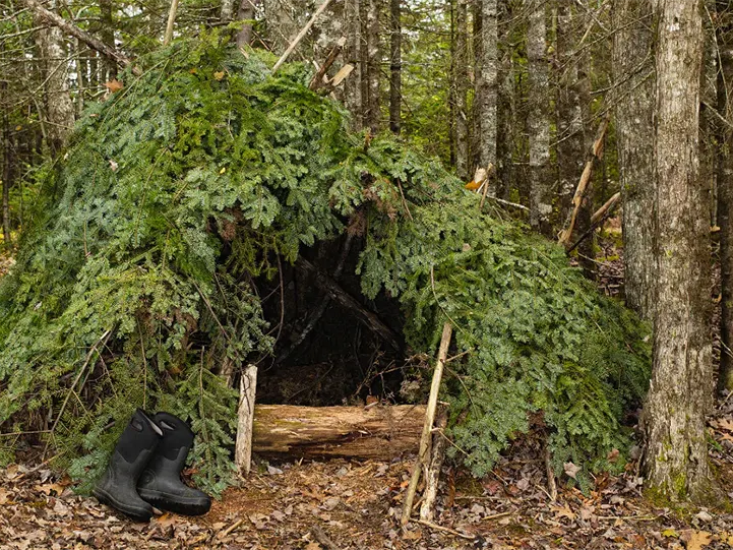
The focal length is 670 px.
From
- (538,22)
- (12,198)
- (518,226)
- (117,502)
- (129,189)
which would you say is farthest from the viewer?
(12,198)

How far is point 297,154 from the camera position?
5.47 meters

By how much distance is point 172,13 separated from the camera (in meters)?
5.82

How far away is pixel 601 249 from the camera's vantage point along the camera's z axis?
12828mm

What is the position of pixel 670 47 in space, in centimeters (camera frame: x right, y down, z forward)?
(213, -159, 473)

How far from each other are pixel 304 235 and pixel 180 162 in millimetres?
1153

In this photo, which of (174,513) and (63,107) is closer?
(174,513)

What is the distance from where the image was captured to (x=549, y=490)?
5085 millimetres

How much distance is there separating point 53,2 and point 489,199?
7.43 metres

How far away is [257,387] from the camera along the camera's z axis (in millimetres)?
6897

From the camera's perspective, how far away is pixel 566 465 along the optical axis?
5.19 m

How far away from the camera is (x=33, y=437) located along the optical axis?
5.03 m

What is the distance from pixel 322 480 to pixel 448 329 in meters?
1.55

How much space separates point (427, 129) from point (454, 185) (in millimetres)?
9802

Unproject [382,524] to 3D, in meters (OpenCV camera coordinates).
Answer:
(0.11, 1.73, 4.64)

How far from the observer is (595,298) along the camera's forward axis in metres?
6.25

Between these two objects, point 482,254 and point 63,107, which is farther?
point 63,107

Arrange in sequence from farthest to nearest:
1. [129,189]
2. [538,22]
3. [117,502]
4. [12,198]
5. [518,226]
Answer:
1. [12,198]
2. [538,22]
3. [518,226]
4. [129,189]
5. [117,502]

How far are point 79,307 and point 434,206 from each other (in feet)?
9.85

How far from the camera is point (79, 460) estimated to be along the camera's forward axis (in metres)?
4.61

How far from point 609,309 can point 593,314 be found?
1.61 feet

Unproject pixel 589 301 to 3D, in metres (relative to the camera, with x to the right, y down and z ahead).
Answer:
(1.97, 0.23, 5.98)

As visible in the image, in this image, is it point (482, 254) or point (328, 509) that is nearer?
point (328, 509)
